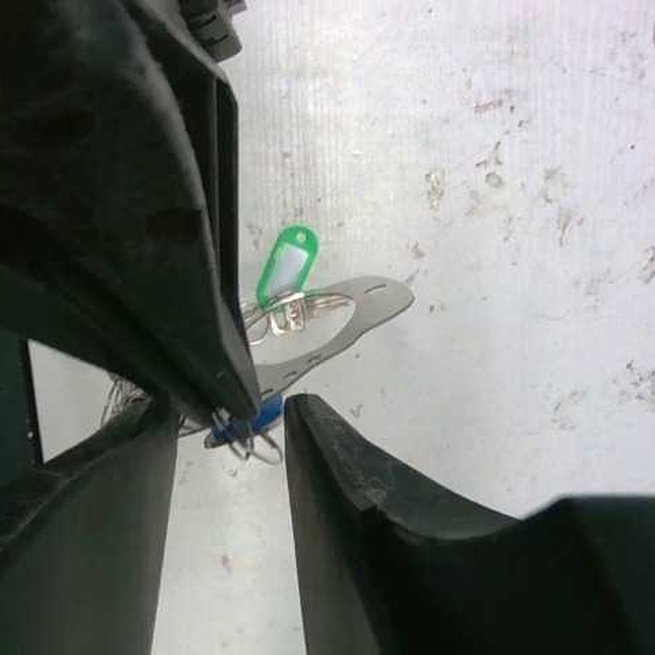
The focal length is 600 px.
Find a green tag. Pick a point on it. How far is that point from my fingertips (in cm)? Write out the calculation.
Where the fingertips would meet: at (228, 399), depth: about 14.9 cm
Green tag: at (294, 251), depth: about 32.0 cm
Forward = object depth - fingertip depth = 32.0 - 14.9 = 17.1 cm
Right of the fingertips: about 3.2 cm
Down from the fingertips: about -5.8 cm
Distance = sqrt(forward^2 + right^2 + down^2) = sqrt(17.1^2 + 3.2^2 + (-5.8)^2) = 18.3 cm
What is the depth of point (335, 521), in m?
0.09
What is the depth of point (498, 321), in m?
0.33
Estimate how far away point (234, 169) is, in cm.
13.8
